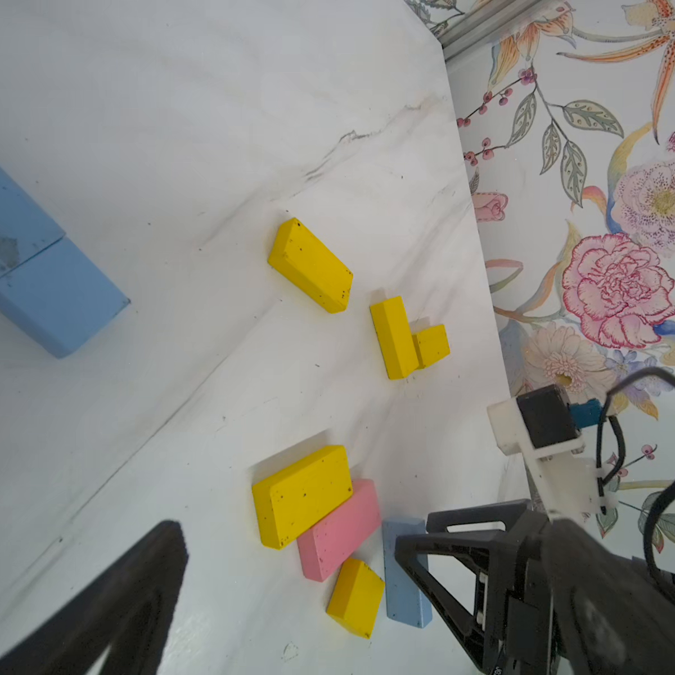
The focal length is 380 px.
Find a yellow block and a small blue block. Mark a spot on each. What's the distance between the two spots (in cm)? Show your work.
Yellow block: at (302, 493), depth ≈ 20.5 cm
Small blue block: at (59, 298), depth ≈ 13.3 cm
Difference in the image plane ≈ 11.9 cm
Depth difference = 20.5 - 13.3 = 7.2 cm
Distance = √(difference in the image plane² + depth difference²) = √(11.9² + 7.2²) = 13.9 cm
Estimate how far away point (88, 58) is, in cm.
16.8
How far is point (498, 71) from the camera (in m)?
0.603
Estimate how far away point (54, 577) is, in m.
0.132
